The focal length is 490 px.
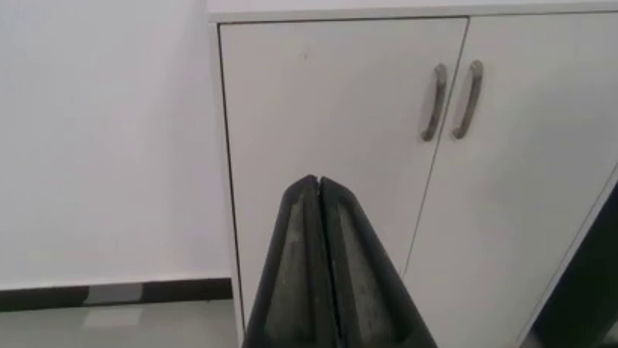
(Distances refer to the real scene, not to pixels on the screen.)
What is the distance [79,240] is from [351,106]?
777 mm

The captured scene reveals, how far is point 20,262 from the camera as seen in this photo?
110.7 cm

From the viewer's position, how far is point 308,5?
1.821 feet

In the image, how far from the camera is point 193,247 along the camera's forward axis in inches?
45.50

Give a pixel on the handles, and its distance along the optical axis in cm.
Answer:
[474,95], 63.8 cm

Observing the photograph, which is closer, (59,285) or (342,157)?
(342,157)

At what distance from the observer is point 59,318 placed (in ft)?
3.893

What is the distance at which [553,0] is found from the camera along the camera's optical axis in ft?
1.944

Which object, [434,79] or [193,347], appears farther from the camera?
[193,347]

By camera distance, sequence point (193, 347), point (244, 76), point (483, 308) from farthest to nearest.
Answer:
point (193, 347) → point (483, 308) → point (244, 76)

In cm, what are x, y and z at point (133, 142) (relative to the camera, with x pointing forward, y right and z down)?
(95.2, -34.4, -6.1)

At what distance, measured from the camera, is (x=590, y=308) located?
3.586 feet

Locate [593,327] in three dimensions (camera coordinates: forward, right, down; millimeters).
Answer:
(1080, 619, 337)

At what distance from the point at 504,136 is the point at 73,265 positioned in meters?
0.983

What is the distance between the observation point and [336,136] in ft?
2.143

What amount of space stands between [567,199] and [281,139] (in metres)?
0.479

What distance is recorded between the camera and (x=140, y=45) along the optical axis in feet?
2.746

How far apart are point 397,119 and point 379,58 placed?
9.3 cm
